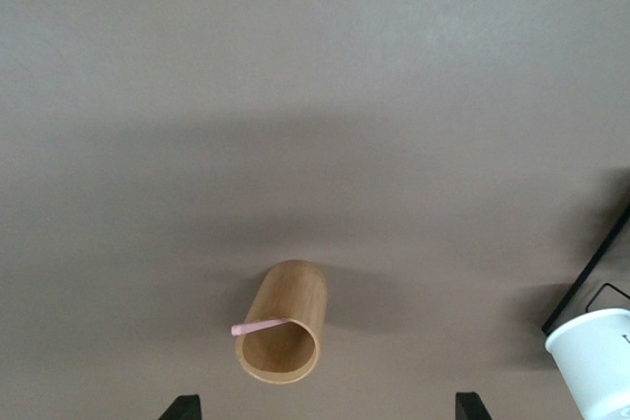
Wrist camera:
TCP to the chopstick located at (258, 326) along tool axis	9.4 in.
the chopstick located at (258, 326) left-right relation to gripper	Left.
